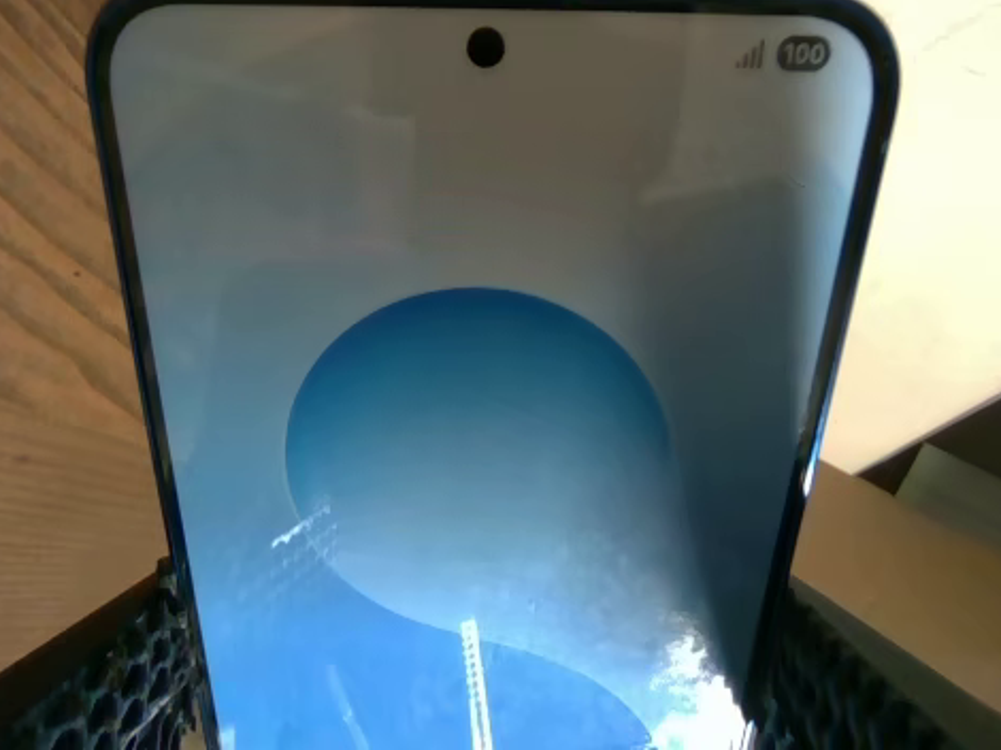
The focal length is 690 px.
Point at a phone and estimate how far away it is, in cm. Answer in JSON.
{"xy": [490, 203], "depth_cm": 6.7}
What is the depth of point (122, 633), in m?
0.07
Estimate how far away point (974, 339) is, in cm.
51.2
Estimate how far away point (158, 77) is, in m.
0.07
